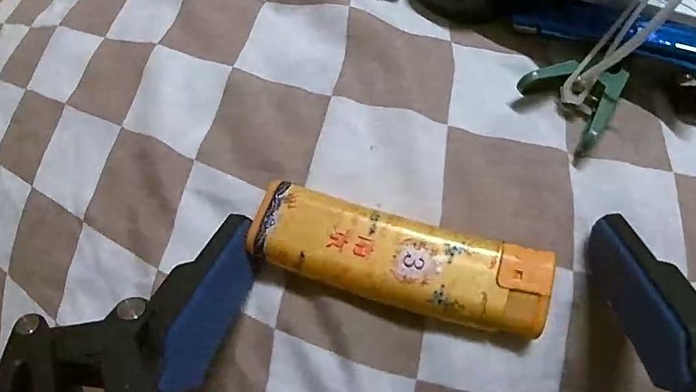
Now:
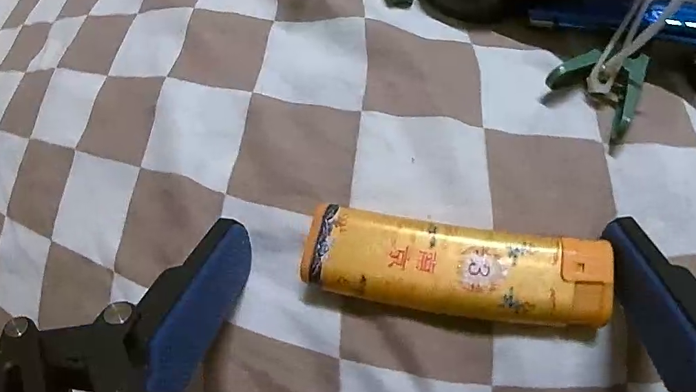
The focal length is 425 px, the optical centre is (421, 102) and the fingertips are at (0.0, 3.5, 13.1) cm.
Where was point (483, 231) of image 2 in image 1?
[426, 226]
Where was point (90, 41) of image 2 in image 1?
[93, 3]
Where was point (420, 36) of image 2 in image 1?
[402, 30]
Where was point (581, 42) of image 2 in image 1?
[562, 51]
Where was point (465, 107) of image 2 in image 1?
[434, 103]
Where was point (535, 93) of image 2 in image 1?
[507, 97]
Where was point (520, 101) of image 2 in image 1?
[490, 103]
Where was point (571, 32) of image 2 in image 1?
[553, 40]
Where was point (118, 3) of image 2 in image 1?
out of view
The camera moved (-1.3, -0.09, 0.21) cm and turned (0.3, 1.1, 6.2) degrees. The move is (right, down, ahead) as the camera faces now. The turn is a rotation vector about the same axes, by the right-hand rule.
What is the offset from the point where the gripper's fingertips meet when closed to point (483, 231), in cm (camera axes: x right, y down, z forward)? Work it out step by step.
In image 1: (426, 226)
Lens distortion: small
With the camera's turn undone = (426, 226) rotated by (-0.3, -1.1, -6.2) degrees = (431, 228)
Shift in x = 431 - 483 = -52 px
Pixels from centre = 431 - 421 = 10 px
Depth = (focal length · move right - pixels from centre · move ahead) / shift = (425 · (-1.3) - 10 · 0.21) / (-52) = (-552.5 - 2.1) / (-52) = -554.6 / (-52) = 10.7 cm
Right of the camera ≈ 1.6 cm
Down from the camera ≈ 3.4 cm
From the fingertips = (right, down, depth) - fingertips = (1.6, 3.4, 10.7) - (0.0, 3.5, 13.1) = (1.6, -0.1, -2.4) cm
Would the fingertips close on that exact spot? yes
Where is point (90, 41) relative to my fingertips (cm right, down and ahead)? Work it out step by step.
In image 1: (93, 3)
Lens distortion: too large to triangulate
Depth by eye ≈ 16.2 cm
Right of the camera ≈ -16.5 cm
Down from the camera ≈ -3.0 cm
From the fingertips = (right, down, depth) - fingertips = (-16.5, -3.0, 16.2) - (0.0, 3.5, 13.1) = (-16.5, -6.5, 3.1) cm
Would the fingertips close on that exact spot? no
